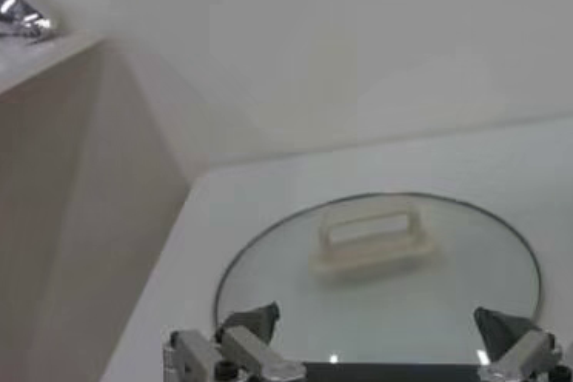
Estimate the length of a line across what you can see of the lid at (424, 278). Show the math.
True span ≈ 28.4 cm
Edges: (222, 278), (539, 278)
Apparent span = 539 − 222 = 317 px
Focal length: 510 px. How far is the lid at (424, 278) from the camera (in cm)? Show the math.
Distance from the camera = focal length × true span / apparent span = 510 × 28.4 / 317 = 45.7 cm
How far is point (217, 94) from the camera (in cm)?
66.6
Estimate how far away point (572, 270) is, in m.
0.428
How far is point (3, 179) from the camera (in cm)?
70.1
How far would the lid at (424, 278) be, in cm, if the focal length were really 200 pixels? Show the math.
Distance from the camera = focal length × true span / apparent span = 200 × 28.4 / 317 = 17.9 cm
